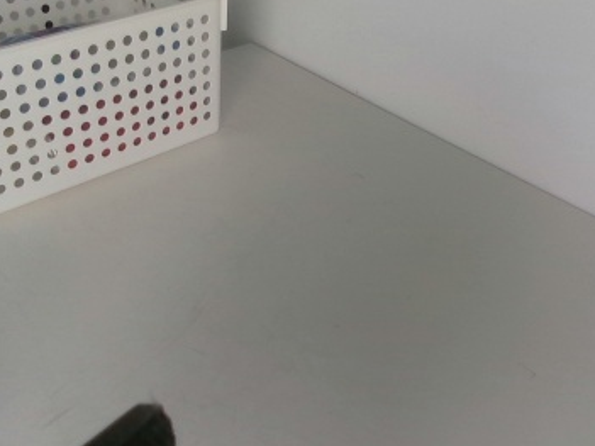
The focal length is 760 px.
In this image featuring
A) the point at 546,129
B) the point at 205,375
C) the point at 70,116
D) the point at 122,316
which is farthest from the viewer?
the point at 546,129

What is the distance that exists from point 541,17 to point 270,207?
0.909 ft

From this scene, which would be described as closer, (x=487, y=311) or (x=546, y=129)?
(x=487, y=311)

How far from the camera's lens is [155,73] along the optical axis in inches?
26.38

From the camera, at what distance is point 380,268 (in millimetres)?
602

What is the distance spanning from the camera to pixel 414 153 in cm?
75.2

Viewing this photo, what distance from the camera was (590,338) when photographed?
1.775ft

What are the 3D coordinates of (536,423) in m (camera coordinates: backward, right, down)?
(-0.478, 0.153, 0.129)

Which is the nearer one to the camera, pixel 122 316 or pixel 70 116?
pixel 122 316

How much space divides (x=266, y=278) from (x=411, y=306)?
4.41 inches

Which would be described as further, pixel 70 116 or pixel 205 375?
pixel 70 116

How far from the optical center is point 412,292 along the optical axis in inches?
22.81

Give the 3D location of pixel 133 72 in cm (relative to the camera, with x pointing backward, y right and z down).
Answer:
(-65.1, -13.4, -12.4)

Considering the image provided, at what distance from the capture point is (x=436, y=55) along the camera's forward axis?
0.73 meters

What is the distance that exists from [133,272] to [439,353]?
23.8cm

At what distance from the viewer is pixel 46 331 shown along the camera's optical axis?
535 mm

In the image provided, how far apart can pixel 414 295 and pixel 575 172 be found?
209mm

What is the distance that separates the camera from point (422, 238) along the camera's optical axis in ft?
2.09

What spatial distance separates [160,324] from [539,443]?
26.8 cm

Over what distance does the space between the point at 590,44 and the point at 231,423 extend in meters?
0.41

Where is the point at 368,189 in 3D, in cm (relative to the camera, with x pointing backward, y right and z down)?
(-69.7, 6.5, -3.1)

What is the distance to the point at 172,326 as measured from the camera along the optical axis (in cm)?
54.2

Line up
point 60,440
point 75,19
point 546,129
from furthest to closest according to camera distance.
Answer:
point 75,19
point 546,129
point 60,440
